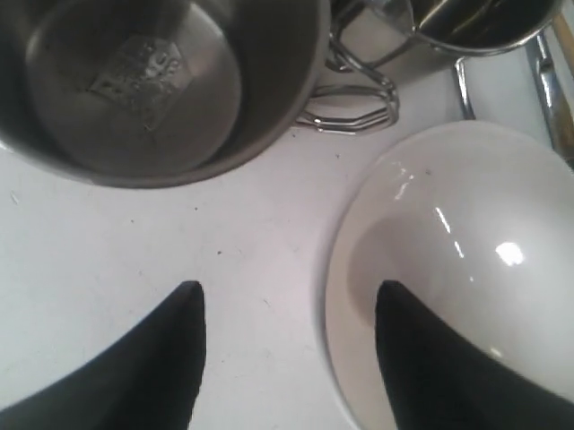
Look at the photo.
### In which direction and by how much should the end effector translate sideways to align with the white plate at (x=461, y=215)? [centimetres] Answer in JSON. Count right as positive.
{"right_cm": 7.8}

